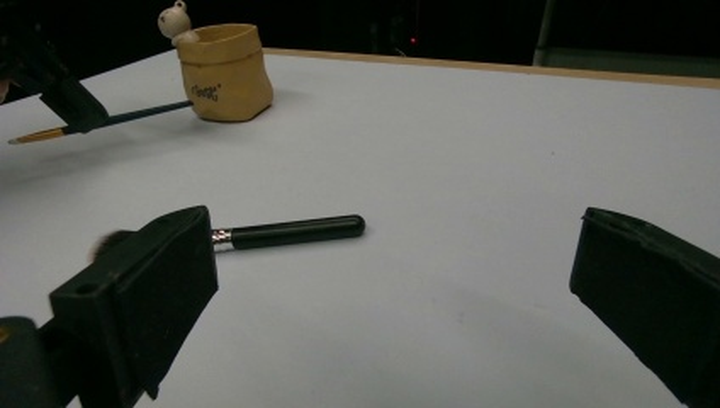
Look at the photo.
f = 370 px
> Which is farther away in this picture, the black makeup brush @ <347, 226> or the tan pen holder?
the tan pen holder
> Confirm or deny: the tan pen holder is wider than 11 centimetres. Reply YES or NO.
NO
